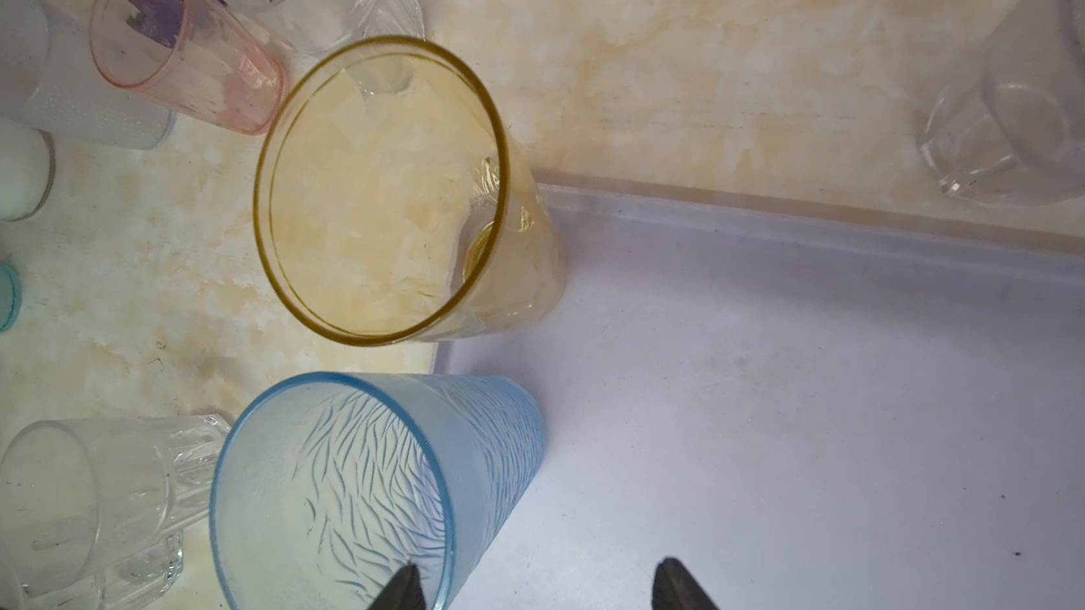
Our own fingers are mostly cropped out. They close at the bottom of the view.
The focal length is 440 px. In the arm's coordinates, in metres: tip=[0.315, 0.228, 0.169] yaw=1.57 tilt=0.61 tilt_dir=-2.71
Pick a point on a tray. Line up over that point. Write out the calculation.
Tray: at (810, 438)
Going straight down, the gripper lands at: (610, 457)
Offset right in the image: about 0.097 m
Offset up in the image: about 0.013 m
Image right, in the arm's axes = (cos(yaw), sin(yaw)) = (cos(1.57), sin(1.57)) = (0.001, 1.000)
Image up, in the arm's axes = (-sin(yaw), cos(yaw)) = (-1.000, 0.001)
Move = offset right * image right + offset up * image up = 0.097 * (0.001, 1.000) + 0.013 * (-1.000, 0.001) = (-0.013, 0.097) m
New position = tip + move = (0.315, 0.228) + (-0.013, 0.097) = (0.302, 0.325) m
Length of the move = sqrt((-0.013)^2 + 0.097^2) = 0.098 m
Lined up to begin with (within 0.02 m)? 0.098 >= 0.02, so no
